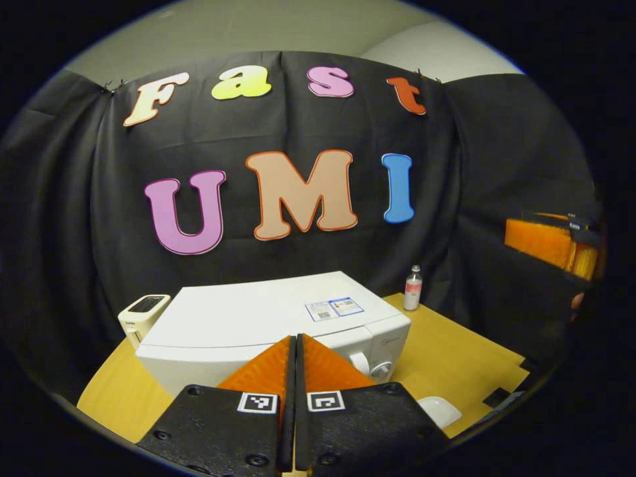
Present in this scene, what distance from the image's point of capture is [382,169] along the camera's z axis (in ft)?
2.300

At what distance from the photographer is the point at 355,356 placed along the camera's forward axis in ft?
0.708

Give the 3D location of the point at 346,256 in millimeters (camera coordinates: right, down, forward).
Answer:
(99, 69, 711)

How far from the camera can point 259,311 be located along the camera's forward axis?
0.971ft

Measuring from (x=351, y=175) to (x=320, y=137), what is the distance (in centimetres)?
18.5

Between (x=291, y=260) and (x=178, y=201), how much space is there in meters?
0.436

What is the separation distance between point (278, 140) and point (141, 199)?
529mm

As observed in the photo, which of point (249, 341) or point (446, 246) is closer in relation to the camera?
point (249, 341)

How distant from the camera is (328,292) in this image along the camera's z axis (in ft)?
1.190

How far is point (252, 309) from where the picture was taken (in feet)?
0.987

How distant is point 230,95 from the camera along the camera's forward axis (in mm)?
570

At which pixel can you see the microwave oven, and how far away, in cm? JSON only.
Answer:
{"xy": [262, 317], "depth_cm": 27.6}

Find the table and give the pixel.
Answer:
(455,358)

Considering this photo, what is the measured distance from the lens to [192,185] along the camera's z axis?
1.897ft

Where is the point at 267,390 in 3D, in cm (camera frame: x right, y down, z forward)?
(-2.0, 7.9, 7.2)

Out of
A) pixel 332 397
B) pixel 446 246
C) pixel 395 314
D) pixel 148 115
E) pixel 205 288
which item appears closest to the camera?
pixel 332 397

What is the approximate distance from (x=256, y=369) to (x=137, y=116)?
0.969 m

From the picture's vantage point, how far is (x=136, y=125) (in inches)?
18.13

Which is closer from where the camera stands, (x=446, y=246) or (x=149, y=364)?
(x=149, y=364)
